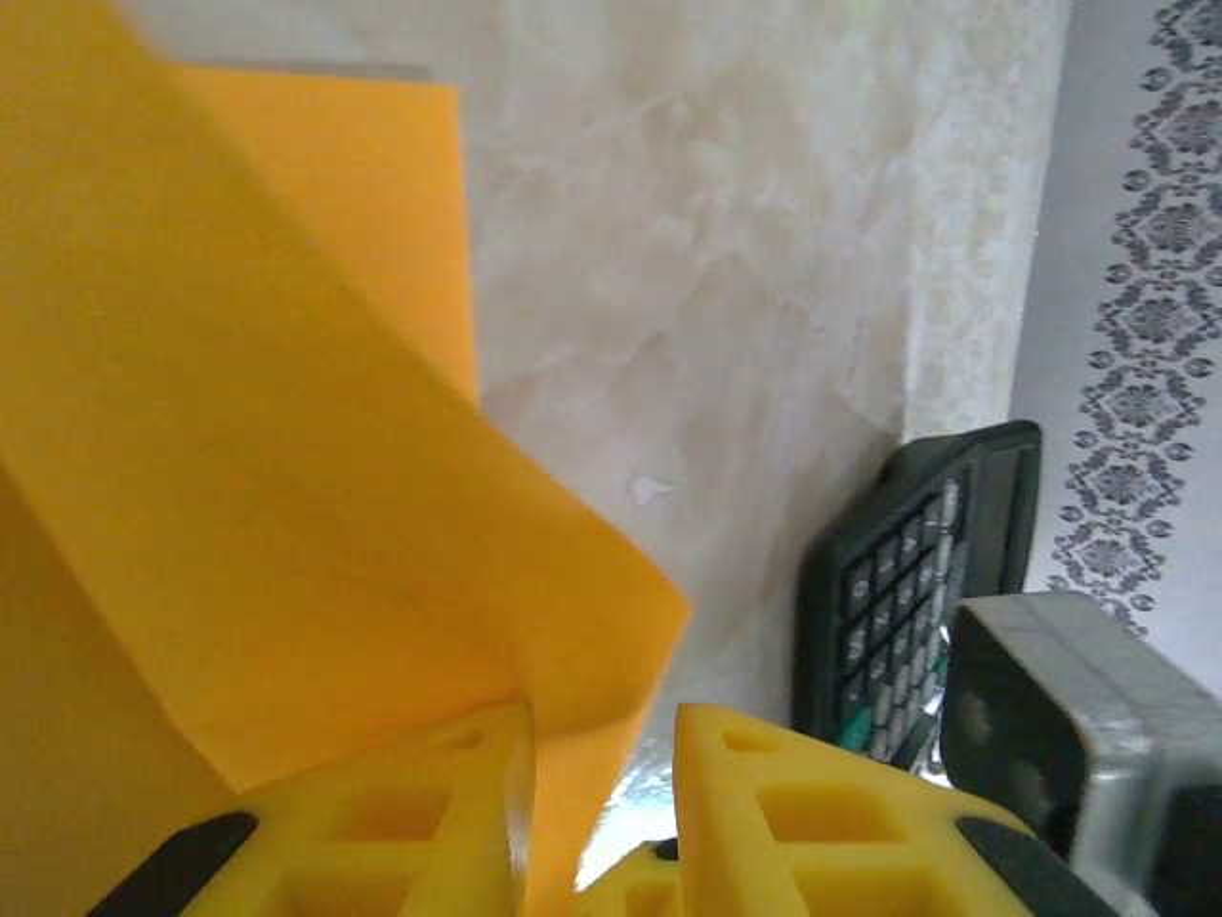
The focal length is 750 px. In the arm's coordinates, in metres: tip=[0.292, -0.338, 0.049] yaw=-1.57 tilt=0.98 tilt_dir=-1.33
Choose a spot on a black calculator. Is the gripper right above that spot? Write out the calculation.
Black calculator: at (940, 533)
Going straight down, the gripper lands at: (552, 717)
Gap right in the image ≈ 0.216 m
Gap up in the image ≈ -0.037 m, ignoring height (the point only appears above the landing spot because of the viewpoint)
Image right, in the arm's axes = (cos(yaw), sin(yaw)) = (cos(-1.57), sin(-1.57)) = (0.001, -1.000)
Image up, in the arm's axes = (-sin(yaw), cos(yaw)) = (1.000, 0.001)
Move = gap right × image right + gap up × image up = 0.216 × (0.001, -1.000) + (-0.037) × (1.000, 0.001) = (-0.037, -0.216) m
Target = tip + move = (0.292, -0.338) + (-0.037, -0.216) = (0.255, -0.554) m
Length of the move = √((-0.037)² + (-0.216)²) = 0.219 m
Lined up (within 0.02 m)? 0.219 ≥ 0.02, so no
